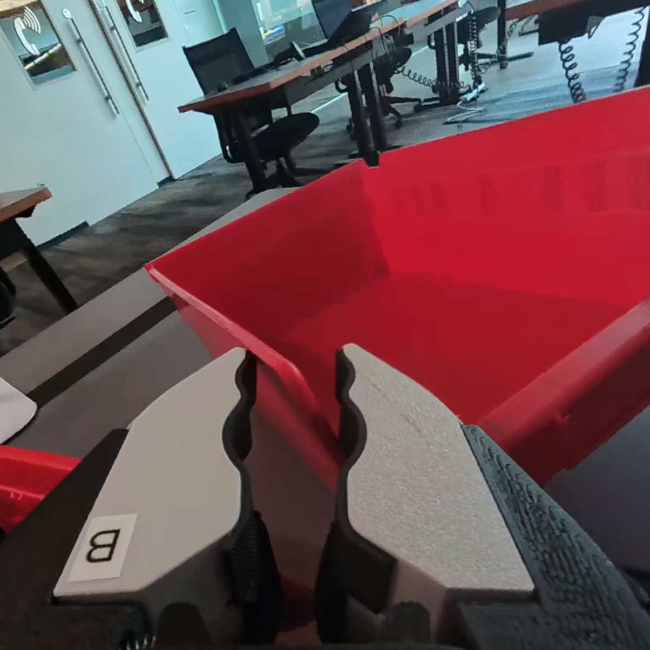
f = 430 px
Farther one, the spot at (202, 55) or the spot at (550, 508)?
the spot at (202, 55)
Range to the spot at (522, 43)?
515.8 cm
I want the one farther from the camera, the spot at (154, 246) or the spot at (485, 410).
the spot at (154, 246)
